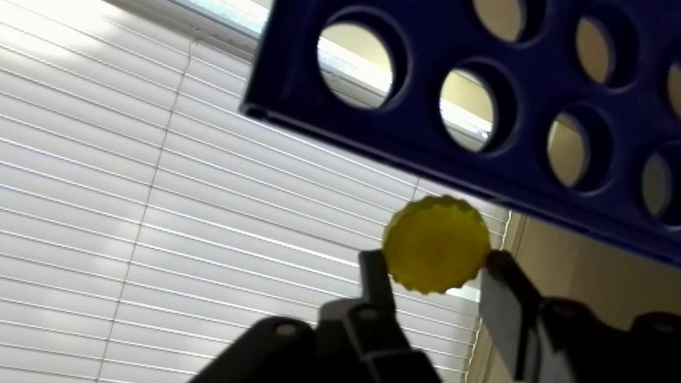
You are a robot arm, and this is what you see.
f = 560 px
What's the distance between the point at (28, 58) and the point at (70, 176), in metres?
Estimated: 0.121 m.

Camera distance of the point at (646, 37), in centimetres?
Depth: 16.7 cm.

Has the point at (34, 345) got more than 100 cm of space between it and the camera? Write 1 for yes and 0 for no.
0

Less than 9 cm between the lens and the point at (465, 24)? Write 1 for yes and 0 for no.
0

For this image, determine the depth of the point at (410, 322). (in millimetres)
The depth is 763 mm.

